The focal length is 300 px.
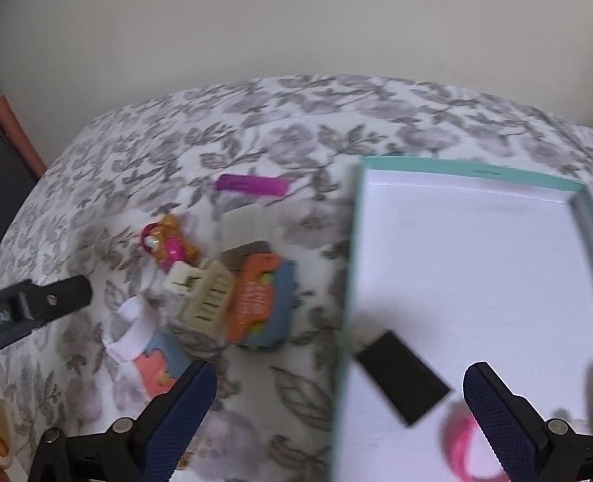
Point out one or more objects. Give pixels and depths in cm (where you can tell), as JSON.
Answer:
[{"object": "teal tray", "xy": [349, 321], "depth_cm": 16.6}, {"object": "black block", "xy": [403, 381], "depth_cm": 13.0}, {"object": "pink watch band", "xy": [472, 458]}]

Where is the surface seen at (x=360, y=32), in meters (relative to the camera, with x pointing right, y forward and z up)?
(0.081, 0.362, 0.318)

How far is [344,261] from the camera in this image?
0.23 meters

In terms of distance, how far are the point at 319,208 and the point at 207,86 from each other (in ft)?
1.41

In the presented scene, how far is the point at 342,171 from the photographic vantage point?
0.939 ft

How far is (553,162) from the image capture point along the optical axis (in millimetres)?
244

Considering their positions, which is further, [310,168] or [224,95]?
[224,95]

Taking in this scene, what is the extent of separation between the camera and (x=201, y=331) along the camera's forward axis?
21.5 centimetres

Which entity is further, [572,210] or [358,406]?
[572,210]

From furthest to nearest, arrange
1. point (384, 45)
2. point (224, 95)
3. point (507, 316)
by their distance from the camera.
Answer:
point (224, 95), point (384, 45), point (507, 316)

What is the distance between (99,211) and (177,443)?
1.284 feet

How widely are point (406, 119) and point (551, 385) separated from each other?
12.35 inches

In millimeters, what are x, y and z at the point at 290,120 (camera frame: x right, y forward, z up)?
(-11, 360, 154)

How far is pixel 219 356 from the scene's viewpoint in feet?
0.67

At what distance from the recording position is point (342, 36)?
37.7 centimetres

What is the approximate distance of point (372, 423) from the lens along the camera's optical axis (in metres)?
0.15

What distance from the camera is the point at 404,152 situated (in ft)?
0.94

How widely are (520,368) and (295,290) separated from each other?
0.17 meters
